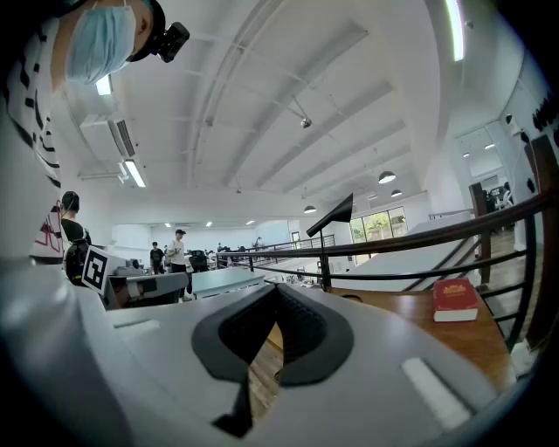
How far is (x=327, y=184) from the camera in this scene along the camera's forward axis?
6.235 m

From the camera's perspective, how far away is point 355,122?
9.728 feet

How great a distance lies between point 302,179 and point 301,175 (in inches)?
6.61

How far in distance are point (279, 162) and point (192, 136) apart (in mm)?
3099

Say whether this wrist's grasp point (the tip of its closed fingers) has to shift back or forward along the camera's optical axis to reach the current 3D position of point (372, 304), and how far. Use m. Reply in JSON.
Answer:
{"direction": "forward", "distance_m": 0.498}

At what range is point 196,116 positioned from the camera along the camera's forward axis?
2.073m

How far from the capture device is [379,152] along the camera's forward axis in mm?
3935

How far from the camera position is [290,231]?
7.069 m

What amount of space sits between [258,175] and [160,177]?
379.6 centimetres

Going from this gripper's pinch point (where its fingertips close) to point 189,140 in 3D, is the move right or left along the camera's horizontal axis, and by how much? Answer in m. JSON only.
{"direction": "left", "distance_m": 2.166}

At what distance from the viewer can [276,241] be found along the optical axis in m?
6.920

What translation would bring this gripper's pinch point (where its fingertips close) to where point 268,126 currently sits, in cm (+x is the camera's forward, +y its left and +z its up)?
(279.6, 19.5, 239.3)

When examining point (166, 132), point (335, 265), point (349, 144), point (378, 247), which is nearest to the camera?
point (378, 247)

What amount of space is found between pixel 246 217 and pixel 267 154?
3.126 metres

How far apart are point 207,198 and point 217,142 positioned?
2.941m

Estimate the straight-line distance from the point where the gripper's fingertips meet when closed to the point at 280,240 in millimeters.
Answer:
6942

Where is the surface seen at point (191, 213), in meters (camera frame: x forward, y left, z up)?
(5.240, 3.736, 0.271)

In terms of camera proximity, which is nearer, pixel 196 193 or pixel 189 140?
pixel 189 140

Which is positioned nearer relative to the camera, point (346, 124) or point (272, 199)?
point (346, 124)

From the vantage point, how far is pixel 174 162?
330.3 centimetres

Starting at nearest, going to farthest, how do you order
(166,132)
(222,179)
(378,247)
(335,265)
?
(378,247) → (166,132) → (222,179) → (335,265)

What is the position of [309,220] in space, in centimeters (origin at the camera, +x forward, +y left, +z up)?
(730.1, -185.2, -4.5)

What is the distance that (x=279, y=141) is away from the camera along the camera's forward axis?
12.141ft

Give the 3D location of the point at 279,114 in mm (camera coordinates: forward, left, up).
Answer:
(2582, -76, 2421)

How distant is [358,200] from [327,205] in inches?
72.89

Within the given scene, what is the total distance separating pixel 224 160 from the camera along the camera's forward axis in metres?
4.018
